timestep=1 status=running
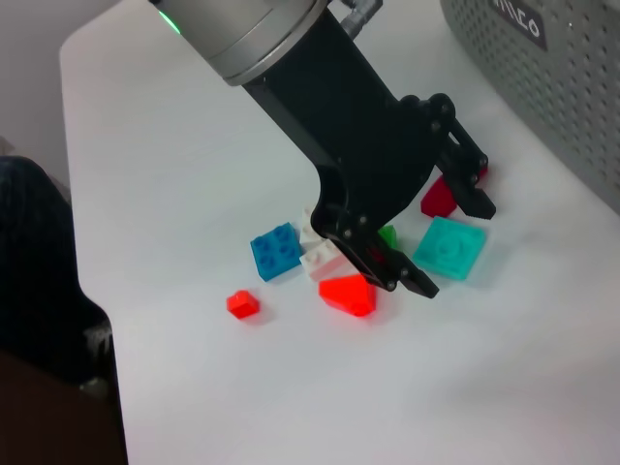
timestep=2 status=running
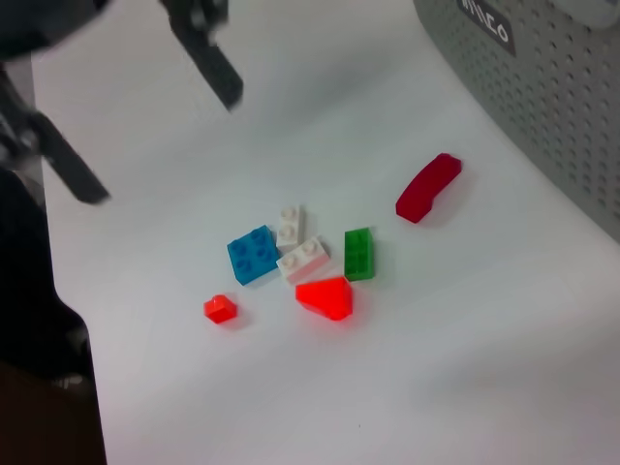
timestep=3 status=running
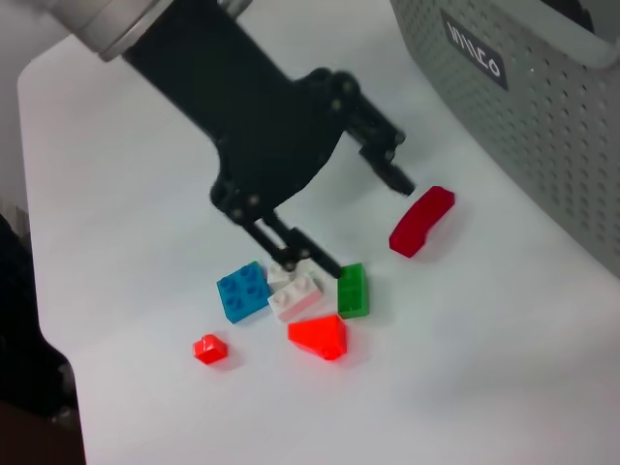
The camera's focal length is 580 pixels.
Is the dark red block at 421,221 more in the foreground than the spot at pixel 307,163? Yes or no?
No
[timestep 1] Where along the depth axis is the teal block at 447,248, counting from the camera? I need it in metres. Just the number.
0.341
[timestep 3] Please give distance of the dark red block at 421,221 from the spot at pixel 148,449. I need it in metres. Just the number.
0.217
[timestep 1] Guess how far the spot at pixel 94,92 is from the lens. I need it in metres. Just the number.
0.615
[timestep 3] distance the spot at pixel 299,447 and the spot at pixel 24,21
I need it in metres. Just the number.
0.606
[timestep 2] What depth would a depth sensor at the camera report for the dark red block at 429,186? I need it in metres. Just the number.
0.362
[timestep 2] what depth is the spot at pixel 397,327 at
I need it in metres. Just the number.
0.337
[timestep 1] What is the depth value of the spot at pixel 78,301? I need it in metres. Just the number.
1.248
